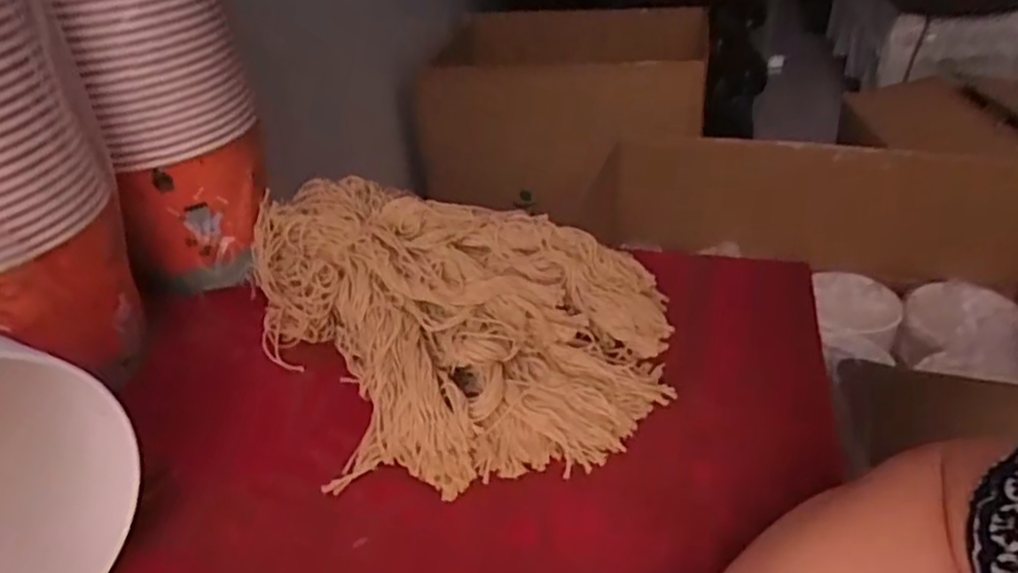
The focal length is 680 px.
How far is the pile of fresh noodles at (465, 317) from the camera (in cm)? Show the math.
Opposite edges: (262, 333), (673, 333)
Real size ≈ 30.4 cm
Apparent size = 673 - 262 = 411 px
Distance = focal length × real size / apparent size = 680 × 30.4 / 411 = 50.3 cm
